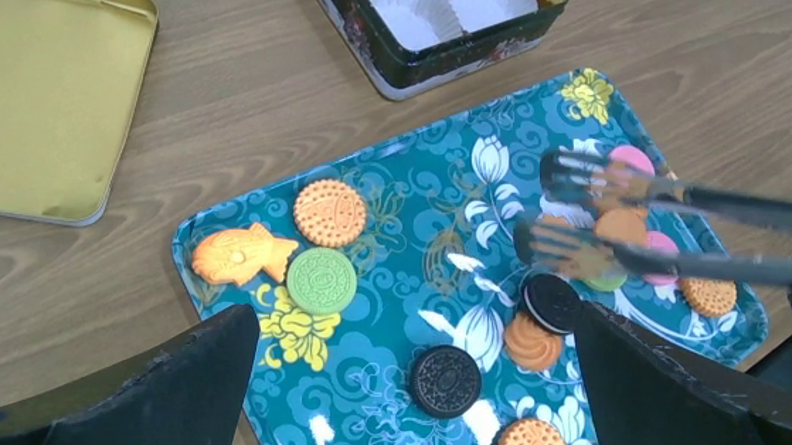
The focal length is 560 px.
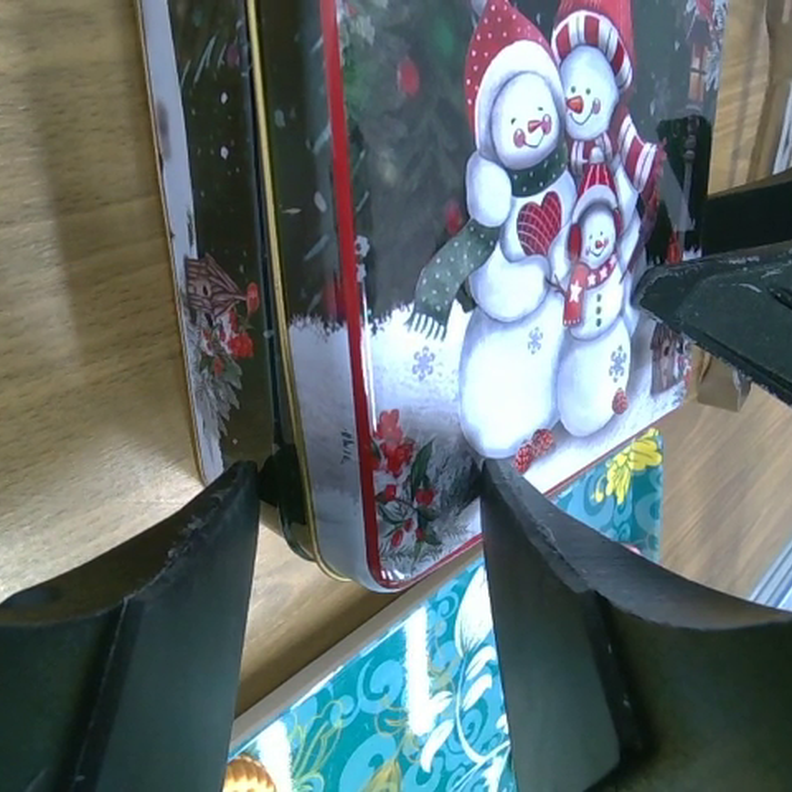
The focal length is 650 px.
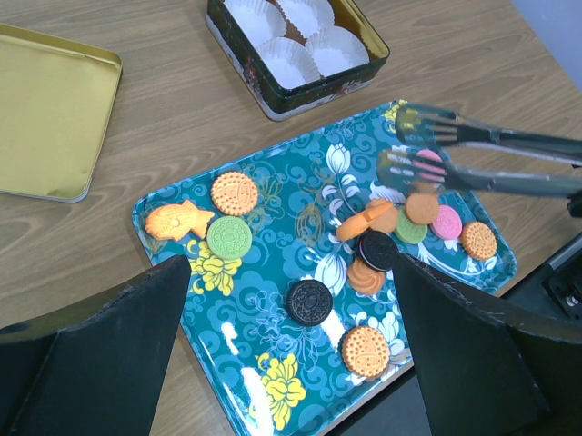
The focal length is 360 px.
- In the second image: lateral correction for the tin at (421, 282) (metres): 0.010 right
